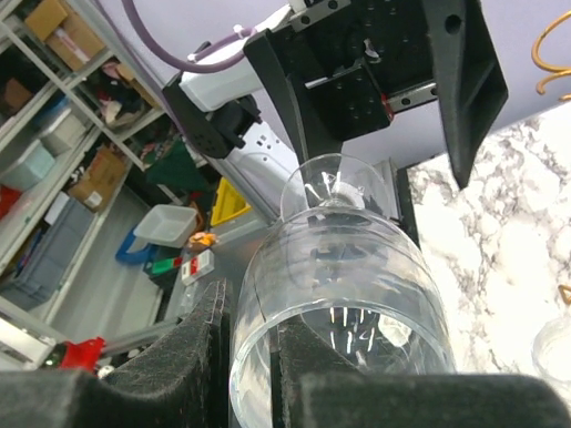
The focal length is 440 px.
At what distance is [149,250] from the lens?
2821mm

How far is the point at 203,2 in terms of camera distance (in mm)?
717

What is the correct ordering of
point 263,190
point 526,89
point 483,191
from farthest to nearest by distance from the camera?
point 263,190
point 526,89
point 483,191

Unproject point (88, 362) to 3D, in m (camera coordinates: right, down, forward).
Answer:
(-0.479, 0.359, 1.015)

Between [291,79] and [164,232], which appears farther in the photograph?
[164,232]

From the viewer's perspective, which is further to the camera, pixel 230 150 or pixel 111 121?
pixel 111 121

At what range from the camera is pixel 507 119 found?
83.9cm

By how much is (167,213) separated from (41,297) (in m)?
0.945

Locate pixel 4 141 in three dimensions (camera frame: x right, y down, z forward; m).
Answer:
(-1.409, -0.365, 2.131)

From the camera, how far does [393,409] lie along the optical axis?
0.101 ft

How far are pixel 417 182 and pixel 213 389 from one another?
32.24 inches

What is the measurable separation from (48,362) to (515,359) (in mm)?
977

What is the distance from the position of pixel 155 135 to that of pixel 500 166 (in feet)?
7.577

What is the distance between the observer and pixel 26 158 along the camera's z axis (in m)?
2.311

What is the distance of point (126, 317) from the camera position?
271.6 cm

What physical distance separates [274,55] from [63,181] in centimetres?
237.8

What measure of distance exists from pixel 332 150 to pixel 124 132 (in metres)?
2.477

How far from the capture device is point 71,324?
237.1 centimetres

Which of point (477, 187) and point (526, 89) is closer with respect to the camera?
point (477, 187)

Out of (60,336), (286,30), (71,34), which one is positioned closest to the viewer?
(286,30)

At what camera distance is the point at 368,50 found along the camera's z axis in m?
0.281

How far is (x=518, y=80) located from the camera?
0.793 m

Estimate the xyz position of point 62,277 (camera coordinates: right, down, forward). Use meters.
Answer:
(-1.111, 0.317, 2.102)
